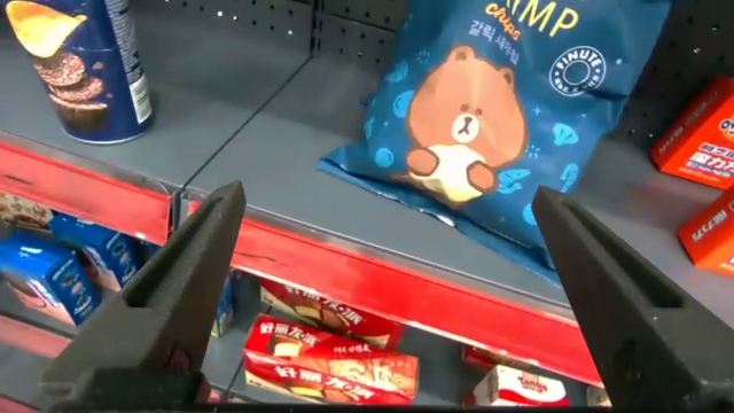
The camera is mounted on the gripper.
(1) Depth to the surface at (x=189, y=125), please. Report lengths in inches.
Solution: approx. 12.2 in
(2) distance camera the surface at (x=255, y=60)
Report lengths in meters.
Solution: approx. 0.409 m
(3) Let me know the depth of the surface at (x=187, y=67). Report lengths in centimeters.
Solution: approx. 37.6 cm
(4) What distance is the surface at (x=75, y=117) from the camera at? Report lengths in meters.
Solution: approx. 0.259 m
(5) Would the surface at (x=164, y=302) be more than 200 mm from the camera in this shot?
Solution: no
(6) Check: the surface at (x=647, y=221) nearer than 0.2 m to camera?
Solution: no
